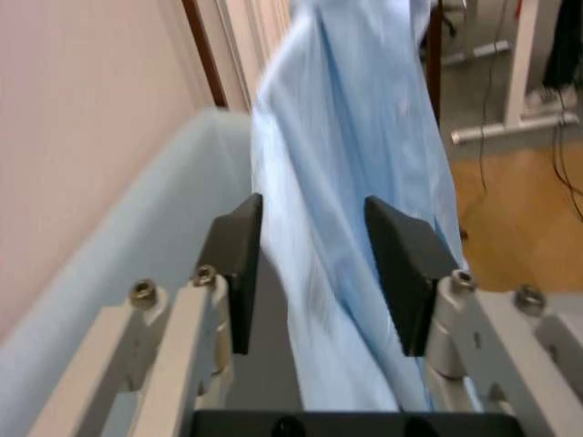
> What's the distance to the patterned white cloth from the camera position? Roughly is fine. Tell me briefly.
I can't spot any patterned white cloth.
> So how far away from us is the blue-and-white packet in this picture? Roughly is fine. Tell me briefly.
There isn't a blue-and-white packet in this view.
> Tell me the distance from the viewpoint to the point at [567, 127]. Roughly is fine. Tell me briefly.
From the viewpoint of this photo, the point at [567, 127] is 5 feet away.
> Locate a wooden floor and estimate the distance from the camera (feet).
[519, 218], 4 feet
